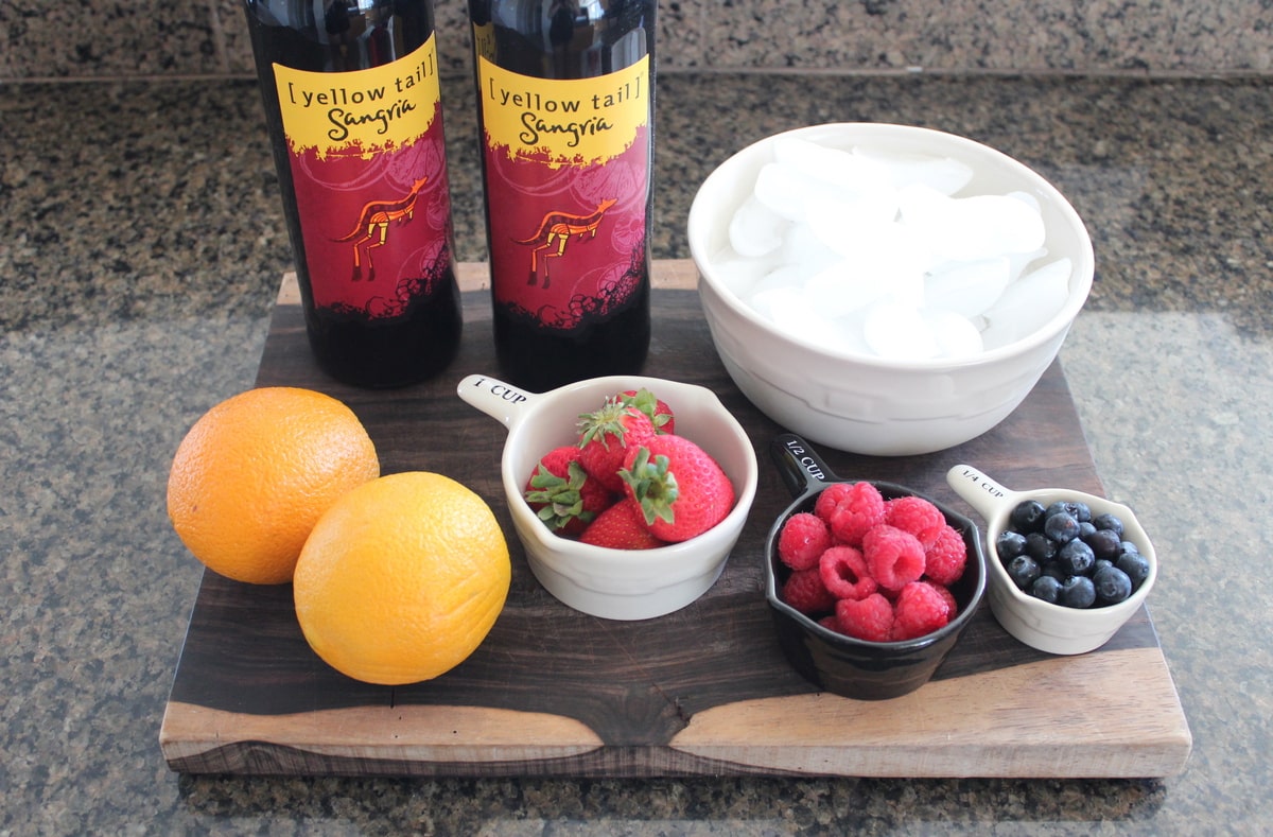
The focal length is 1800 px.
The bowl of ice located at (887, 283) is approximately 16.2 cm in width.
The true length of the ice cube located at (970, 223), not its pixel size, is 6.0 cm.
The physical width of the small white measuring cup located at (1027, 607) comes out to 6.5 cm.
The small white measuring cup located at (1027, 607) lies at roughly 67.1 cm from the camera.
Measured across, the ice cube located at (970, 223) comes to 2.7 cm.
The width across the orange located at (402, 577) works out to 8.0 cm.
